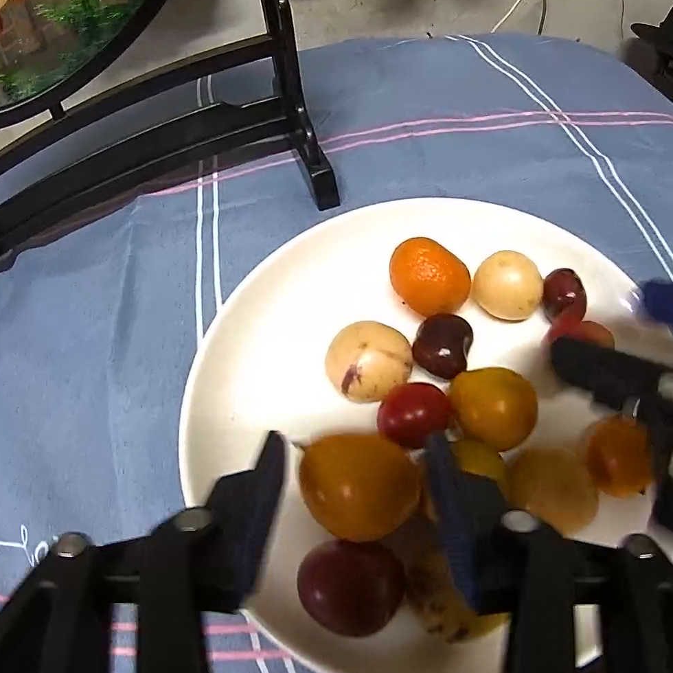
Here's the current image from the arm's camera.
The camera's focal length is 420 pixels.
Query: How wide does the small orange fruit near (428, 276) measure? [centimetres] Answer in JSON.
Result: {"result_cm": 4.3}
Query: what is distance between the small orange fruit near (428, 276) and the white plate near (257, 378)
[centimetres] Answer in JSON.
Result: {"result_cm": 9.8}
